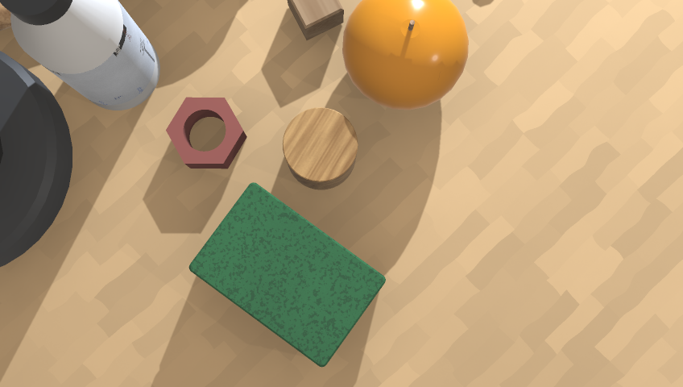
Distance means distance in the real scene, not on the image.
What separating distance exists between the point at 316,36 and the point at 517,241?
0.564ft

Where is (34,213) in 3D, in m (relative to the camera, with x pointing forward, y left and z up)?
(0.437, 0.169, -0.011)

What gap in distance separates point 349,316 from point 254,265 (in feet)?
0.190

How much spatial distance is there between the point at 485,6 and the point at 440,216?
0.434ft

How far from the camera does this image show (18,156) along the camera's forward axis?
43.8cm

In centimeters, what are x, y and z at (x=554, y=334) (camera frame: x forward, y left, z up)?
(46.4, -12.4, -8.2)

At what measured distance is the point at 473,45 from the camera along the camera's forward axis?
0.483 metres

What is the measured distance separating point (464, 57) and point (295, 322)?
0.171m

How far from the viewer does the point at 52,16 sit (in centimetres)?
34.5

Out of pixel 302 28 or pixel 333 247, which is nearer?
pixel 333 247

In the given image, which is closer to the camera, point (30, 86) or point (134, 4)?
point (30, 86)

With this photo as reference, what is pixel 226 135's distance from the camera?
45.5cm

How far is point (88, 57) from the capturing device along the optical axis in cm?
37.9

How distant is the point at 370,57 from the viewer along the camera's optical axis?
423 millimetres

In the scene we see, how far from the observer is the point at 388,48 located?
0.417m

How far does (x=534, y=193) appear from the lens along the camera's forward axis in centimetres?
47.3
